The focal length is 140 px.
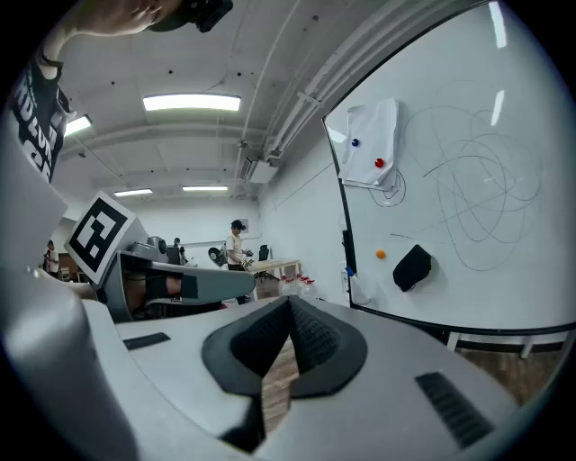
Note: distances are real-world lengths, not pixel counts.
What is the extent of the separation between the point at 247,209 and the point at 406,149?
16.205ft

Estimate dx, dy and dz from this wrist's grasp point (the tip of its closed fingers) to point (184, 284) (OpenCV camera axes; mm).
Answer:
(-78, -9, -16)

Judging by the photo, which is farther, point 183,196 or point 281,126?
point 183,196

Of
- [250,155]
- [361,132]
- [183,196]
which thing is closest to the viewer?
[361,132]

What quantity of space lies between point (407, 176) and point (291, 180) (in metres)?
2.734

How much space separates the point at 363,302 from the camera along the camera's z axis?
427 millimetres

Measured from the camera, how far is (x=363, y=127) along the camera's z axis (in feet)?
1.291

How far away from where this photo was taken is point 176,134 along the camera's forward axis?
1904 millimetres

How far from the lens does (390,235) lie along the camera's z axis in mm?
368

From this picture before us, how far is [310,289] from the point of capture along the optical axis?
6.448ft

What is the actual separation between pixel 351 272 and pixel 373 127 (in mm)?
519

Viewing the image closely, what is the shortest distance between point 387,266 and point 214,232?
4.819 metres

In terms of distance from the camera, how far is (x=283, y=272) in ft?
10.551

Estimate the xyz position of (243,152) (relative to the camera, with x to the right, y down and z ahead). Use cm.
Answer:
(-108.6, -181.4, 284.7)

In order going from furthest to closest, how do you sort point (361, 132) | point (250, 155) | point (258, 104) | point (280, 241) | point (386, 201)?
point (280, 241)
point (250, 155)
point (258, 104)
point (361, 132)
point (386, 201)

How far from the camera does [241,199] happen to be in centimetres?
478.1

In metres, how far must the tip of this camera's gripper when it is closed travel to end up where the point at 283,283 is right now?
2.259

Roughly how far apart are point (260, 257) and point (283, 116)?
12.132 ft

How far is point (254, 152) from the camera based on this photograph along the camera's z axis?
2851 millimetres

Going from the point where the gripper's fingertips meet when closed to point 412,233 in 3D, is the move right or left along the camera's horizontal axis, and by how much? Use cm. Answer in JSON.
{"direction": "right", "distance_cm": 35.2}

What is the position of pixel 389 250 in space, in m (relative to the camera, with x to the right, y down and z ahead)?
(0.315, 0.066, 0.372)

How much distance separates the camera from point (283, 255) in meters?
3.421

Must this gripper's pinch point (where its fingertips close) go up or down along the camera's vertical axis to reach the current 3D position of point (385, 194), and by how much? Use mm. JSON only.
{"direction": "up", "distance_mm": 164}

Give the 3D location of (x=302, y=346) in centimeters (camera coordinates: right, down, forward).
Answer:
(0.9, 8.2, 7.8)

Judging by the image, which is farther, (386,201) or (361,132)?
(361,132)

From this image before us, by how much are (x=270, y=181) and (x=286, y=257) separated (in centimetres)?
226.1

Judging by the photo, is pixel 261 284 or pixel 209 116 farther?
pixel 261 284
